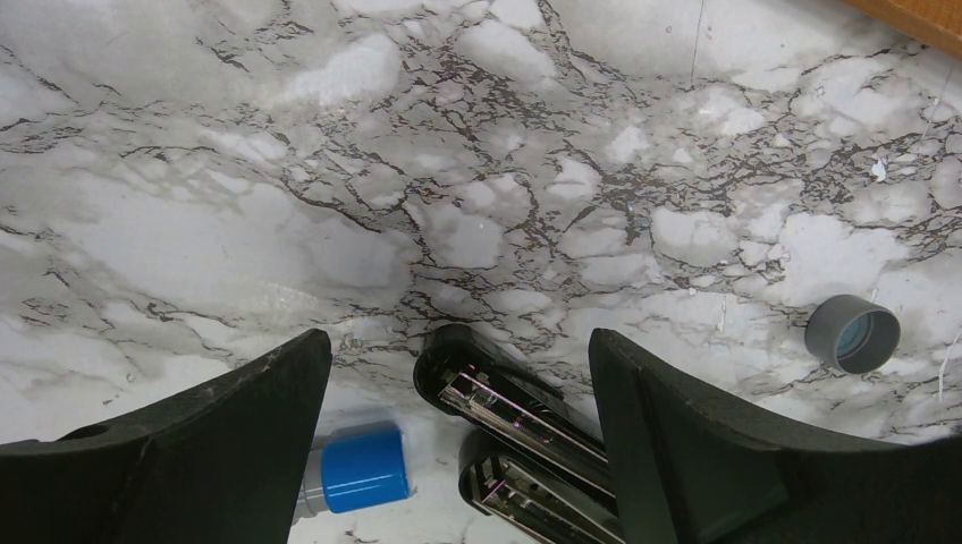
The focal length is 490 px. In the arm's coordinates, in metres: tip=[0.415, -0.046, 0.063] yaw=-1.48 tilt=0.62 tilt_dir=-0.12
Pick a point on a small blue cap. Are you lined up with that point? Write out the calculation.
Small blue cap: at (362, 459)
Where the gripper would land if lowered vertically: (448, 295)
Error right in the image ≈ -0.036 m
Error up in the image ≈ -0.060 m
Image right, in the arm's axes = (cos(yaw), sin(yaw)) = (cos(-1.48), sin(-1.48)) = (0.091, -0.996)
Image up, in the arm's axes = (-sin(yaw), cos(yaw)) = (0.996, 0.091)
Move = error right × image right + error up × image up = -0.036 × (0.091, -0.996) + (-0.060) × (0.996, 0.091) = (-0.063, 0.030) m
Target = tip + move = (0.415, -0.046) + (-0.063, 0.030) = (0.352, -0.016) m
Length of the move = √((-0.063)² + 0.030²) = 0.070 m
Lined up (within 0.02 m)? 0.070 ≥ 0.02, so no
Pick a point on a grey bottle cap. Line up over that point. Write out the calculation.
Grey bottle cap: at (853, 331)
Where the gripper would land if lowered vertically: (448, 295)
Error right in the image ≈ 0.185 m
Error up in the image ≈ -0.025 m
Image right, in the arm's axes = (cos(yaw), sin(yaw)) = (cos(-1.48), sin(-1.48)) = (0.091, -0.996)
Image up, in the arm's axes = (-sin(yaw), cos(yaw)) = (0.996, 0.091)
Move = error right × image right + error up × image up = 0.185 × (0.091, -0.996) + (-0.025) × (0.996, 0.091) = (-0.008, -0.187) m
Target = tip + move = (0.415, -0.046) + (-0.008, -0.187) = (0.407, -0.233) m
Length of the move = √((-0.008)² + (-0.187)²) = 0.187 m
Lined up before the move (within 0.02 m)? 0.187 ≥ 0.02, so no
